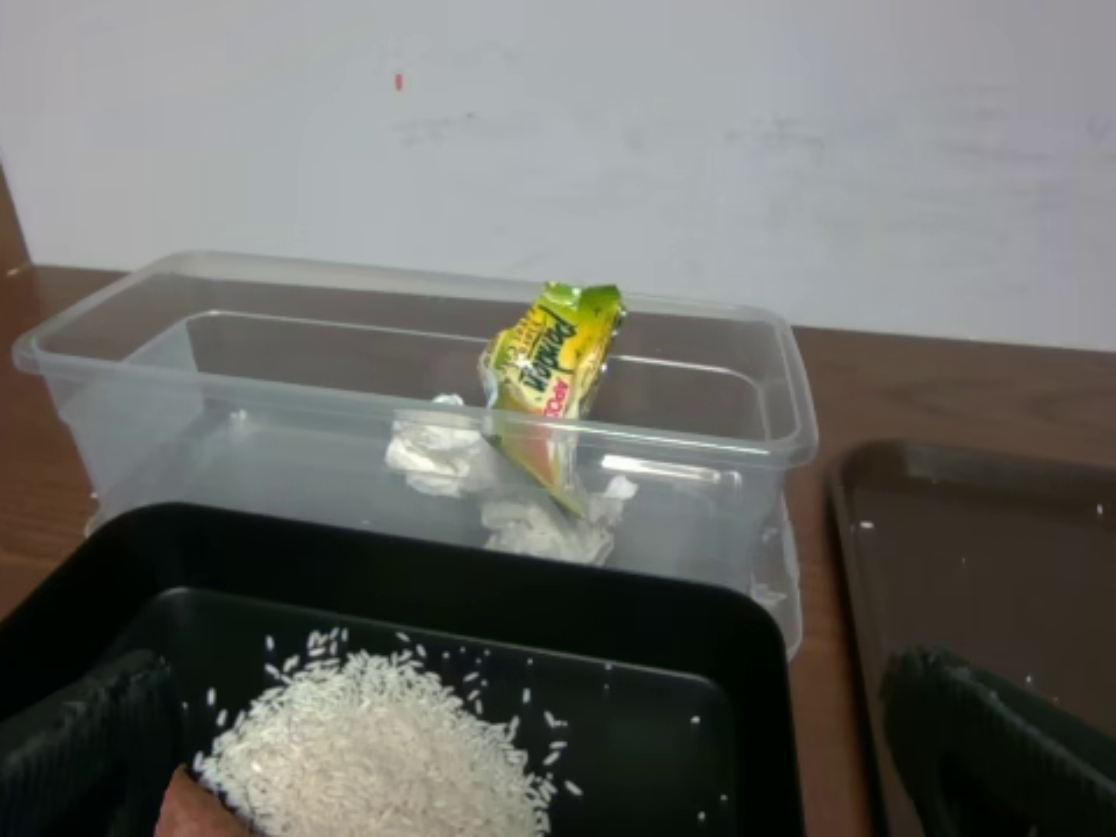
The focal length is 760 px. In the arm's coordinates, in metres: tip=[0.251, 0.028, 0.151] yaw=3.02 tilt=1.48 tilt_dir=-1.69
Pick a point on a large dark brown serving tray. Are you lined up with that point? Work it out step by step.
Large dark brown serving tray: at (1072, 570)
Going straight down, the gripper lands: below the image
Error right in the image ≈ 0.272 m
Error up in the image ≈ 0.208 m
Image right, in the arm's axes = (cos(yaw), sin(yaw)) = (cos(3.02), sin(3.02)) = (-0.993, 0.121)
Image up, in the arm's axes = (-sin(yaw), cos(yaw)) = (-0.121, -0.993)
Move = error right × image right + error up × image up = 0.272 × (-0.993, 0.121) + 0.208 × (-0.121, -0.993) = (-0.295, -0.174) m
Target = tip + move = (0.251, 0.028) + (-0.295, -0.174) = (-0.044, -0.146) m
Length of the move = √((-0.295)² + (-0.174)²) = 0.342 m
Lined up (within 0.02 m)? 0.342 ≥ 0.02, so no
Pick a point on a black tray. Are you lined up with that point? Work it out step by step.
Black tray: at (189, 582)
Going straight down, the gripper lands: below the image
Error right in the image ≈ -0.142 m
Error up in the image ≈ 0.183 m
Image right, in the arm's axes = (cos(yaw), sin(yaw)) = (cos(3.02), sin(3.02)) = (-0.993, 0.121)
Image up, in the arm's axes = (-sin(yaw), cos(yaw)) = (-0.121, -0.993)
Move = error right × image right + error up × image up = -0.142 × (-0.993, 0.121) + 0.183 × (-0.121, -0.993) = (0.119, -0.199) m
Target = tip + move = (0.251, 0.028) + (0.119, -0.199) = (0.370, -0.171) m
Length of the move = √(0.119² + (-0.199)²) = 0.232 m
Lined up (within 0.02 m)? 0.232 ≥ 0.02, so no
